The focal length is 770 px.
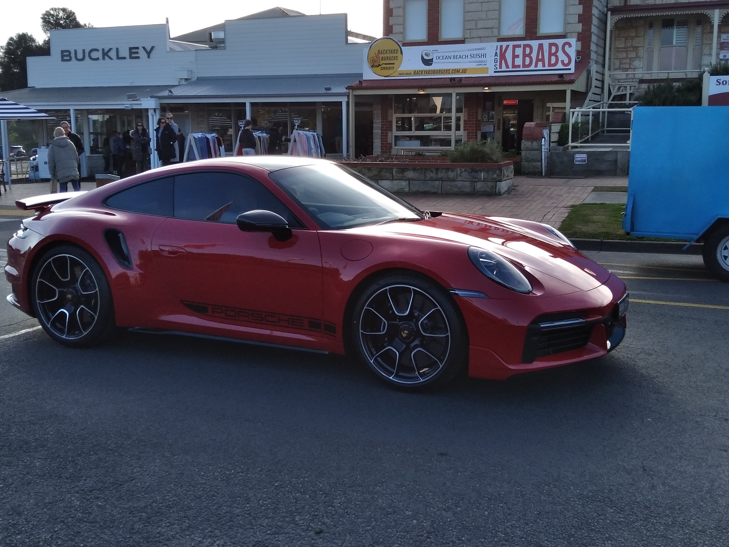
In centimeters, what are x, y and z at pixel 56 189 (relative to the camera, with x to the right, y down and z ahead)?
(-771, -211, 1932)

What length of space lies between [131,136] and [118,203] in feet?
64.9

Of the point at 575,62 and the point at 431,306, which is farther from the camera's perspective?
the point at 575,62

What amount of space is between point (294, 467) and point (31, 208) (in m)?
3.72

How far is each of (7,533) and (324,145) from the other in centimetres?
2875

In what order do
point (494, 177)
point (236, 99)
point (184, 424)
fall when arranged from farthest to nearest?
1. point (236, 99)
2. point (494, 177)
3. point (184, 424)

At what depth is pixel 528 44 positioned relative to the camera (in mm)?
25128

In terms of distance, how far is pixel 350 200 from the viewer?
536 centimetres

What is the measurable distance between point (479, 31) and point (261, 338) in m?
24.9

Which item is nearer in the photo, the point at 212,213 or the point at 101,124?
the point at 212,213

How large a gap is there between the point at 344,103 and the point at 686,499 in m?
25.8

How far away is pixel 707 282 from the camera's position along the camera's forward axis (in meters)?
8.27

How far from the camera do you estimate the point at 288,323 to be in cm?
488

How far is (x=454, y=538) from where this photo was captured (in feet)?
9.81

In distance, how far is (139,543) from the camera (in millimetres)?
3000

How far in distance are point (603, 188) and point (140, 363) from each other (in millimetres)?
13210

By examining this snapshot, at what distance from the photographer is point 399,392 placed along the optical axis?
4.59 m

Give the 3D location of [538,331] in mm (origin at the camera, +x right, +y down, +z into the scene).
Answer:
(960, 317, 4257)

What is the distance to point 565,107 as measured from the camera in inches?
1027

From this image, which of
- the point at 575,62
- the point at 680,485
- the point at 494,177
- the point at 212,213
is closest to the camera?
the point at 680,485

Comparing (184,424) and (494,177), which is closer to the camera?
(184,424)

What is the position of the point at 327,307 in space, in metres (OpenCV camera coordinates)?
(-0.22, 0.21, 4.72)

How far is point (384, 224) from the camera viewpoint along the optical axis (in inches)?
199
